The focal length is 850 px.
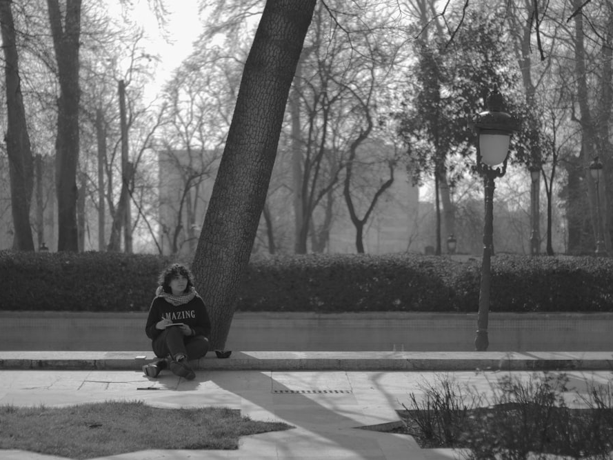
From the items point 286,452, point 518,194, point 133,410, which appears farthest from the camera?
point 518,194

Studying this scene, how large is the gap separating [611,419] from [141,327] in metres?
11.6

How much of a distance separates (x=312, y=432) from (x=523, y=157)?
20.5m

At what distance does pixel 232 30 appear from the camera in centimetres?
2842

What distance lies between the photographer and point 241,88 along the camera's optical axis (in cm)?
993

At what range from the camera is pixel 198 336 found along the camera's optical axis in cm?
898

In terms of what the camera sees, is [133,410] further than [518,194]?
No

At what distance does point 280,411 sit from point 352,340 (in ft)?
28.3

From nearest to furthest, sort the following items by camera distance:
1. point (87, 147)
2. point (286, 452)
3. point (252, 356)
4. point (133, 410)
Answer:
point (286, 452), point (133, 410), point (252, 356), point (87, 147)

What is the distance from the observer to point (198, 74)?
3189 centimetres

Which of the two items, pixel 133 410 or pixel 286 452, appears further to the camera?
pixel 133 410

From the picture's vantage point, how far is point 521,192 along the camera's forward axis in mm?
49954

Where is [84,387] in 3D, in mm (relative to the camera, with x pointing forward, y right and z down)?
(8101, -2114, 1497)

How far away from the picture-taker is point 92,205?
57.9m

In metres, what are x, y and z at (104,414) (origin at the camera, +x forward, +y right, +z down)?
(6.53, -1.55, 1.42)

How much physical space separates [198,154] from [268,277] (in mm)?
32688

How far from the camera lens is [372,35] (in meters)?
26.2

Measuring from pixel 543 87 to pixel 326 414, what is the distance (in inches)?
582

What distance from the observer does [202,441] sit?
19.0ft

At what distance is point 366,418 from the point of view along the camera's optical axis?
22.3 ft

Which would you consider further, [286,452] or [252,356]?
[252,356]

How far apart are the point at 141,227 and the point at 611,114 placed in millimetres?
43401

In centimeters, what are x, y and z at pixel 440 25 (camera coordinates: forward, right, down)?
(3243, 506, -775)
